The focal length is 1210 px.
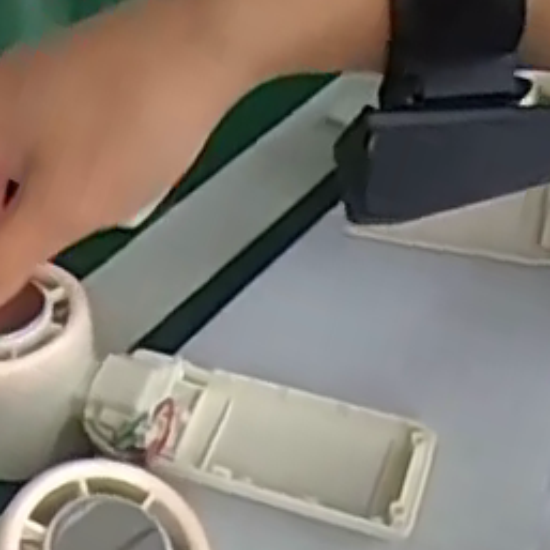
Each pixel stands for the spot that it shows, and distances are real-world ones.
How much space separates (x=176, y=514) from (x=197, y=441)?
77 millimetres

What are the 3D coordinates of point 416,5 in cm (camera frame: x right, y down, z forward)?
(3.7, -7.1, 32.1)

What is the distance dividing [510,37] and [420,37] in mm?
24

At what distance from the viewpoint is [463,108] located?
33.7 cm

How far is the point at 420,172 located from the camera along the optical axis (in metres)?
0.341

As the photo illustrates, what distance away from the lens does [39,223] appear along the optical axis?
0.339m

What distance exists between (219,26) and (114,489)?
0.126 meters

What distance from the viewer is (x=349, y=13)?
321mm

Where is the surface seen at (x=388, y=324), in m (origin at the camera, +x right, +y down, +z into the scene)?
(0.041, 0.018, 0.455)

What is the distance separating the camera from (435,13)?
1.058 ft

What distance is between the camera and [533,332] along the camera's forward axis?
17.51 inches

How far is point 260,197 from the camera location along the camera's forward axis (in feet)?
1.728

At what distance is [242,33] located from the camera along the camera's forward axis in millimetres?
326

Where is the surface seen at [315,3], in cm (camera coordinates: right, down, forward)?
(1.1, -7.2, 32.1)

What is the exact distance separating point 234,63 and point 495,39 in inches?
2.77

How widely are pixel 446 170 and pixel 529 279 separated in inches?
4.96

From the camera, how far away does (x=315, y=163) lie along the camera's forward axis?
1.710ft
